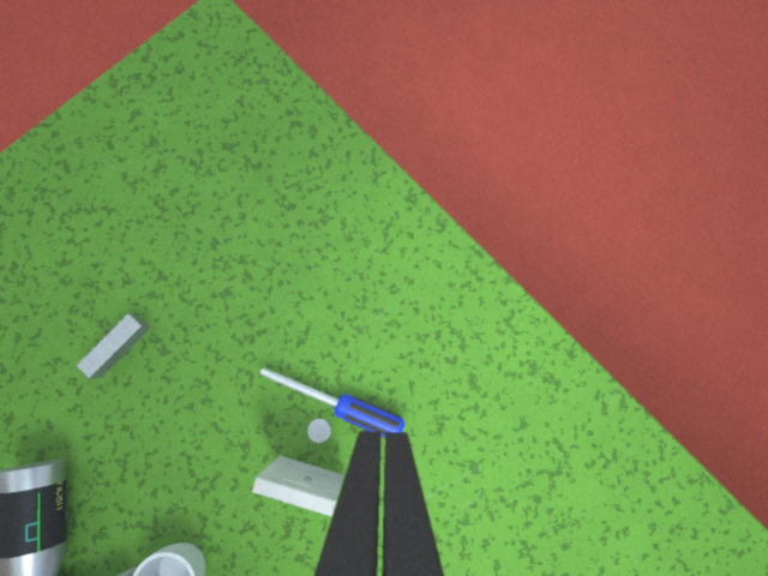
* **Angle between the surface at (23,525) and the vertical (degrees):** 70
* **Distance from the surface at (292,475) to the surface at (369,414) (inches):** 3.0
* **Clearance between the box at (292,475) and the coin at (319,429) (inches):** 0.7
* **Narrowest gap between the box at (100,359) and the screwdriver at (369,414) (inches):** 4.2
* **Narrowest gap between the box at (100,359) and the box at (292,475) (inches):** 6.2
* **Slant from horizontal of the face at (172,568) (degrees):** 0
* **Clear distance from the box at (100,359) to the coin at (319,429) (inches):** 6.4
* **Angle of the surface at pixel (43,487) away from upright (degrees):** 37
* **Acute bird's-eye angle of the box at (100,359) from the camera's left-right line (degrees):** 48
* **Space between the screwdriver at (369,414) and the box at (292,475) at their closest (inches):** 1.6
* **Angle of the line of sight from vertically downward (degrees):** 10
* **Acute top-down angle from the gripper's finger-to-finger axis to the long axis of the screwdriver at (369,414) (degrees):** 21
